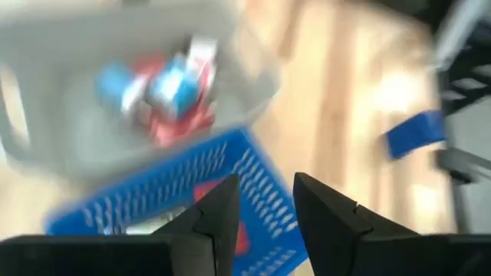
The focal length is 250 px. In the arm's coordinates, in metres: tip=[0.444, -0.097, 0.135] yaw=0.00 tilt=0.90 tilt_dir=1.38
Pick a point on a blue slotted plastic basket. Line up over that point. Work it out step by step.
Blue slotted plastic basket: at (156, 190)
Where the gripper would land: (225, 235)
Offset right in the picture ≈ -0.062 m
Offset up in the picture ≈ 0.027 m
Picture right, in the arm's axes = (cos(yaw), sin(yaw)) = (cos(0.00), sin(0.00)) = (1.000, 0.000)
Picture up, in the arm's axes = (-sin(yaw), cos(yaw)) = (0.000, 1.000)
Move = offset right × picture right + offset up × picture up = -0.062 × (1.000, 0.000) + 0.027 × (0.000, 1.000) = (-0.062, 0.027) m
Goal = tip + move = (0.444, -0.097) + (-0.062, 0.027) = (0.382, -0.070) m
Length of the move = √((-0.062)² + 0.027²) = 0.068 m
Already lined up (within 0.02 m)? 0.068 ≥ 0.02, so no
